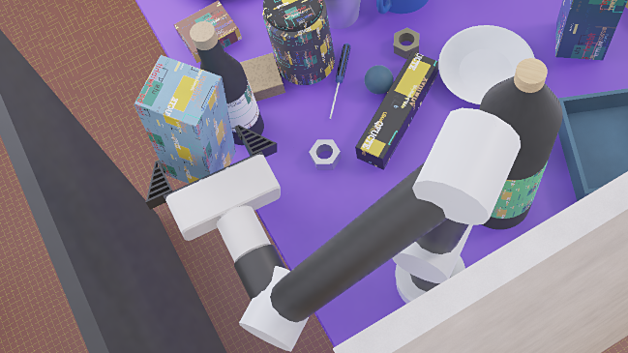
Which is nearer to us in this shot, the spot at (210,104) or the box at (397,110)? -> the spot at (210,104)
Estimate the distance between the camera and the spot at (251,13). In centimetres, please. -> 115.5 cm
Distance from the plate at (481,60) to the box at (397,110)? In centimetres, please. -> 16.7 cm
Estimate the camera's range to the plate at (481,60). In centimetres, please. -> 105.5 cm
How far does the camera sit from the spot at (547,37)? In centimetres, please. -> 106.3 cm
